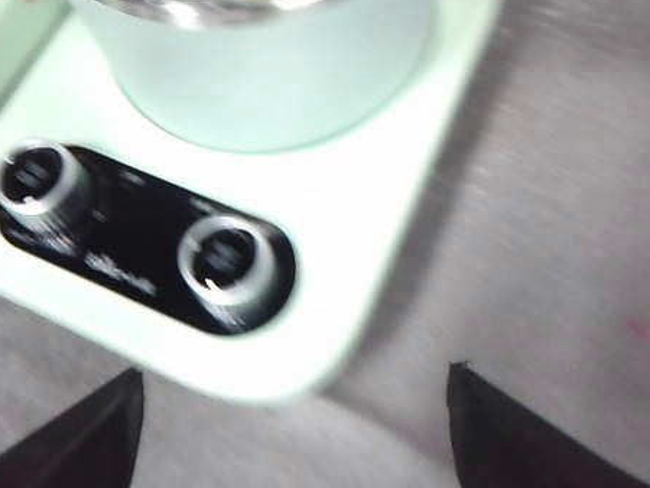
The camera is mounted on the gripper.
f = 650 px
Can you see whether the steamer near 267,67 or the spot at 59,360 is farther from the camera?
The spot at 59,360 is the farther one.
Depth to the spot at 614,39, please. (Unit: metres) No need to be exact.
0.36 m, roughly.
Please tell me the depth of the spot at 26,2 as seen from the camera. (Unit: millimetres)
The spot at 26,2 sits about 283 mm away.
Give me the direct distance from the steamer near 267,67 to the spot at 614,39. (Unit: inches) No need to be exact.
Best guess: 9 in.
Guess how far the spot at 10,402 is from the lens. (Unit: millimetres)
It's about 293 mm away.
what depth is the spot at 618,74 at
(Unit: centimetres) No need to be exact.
35 cm, roughly.
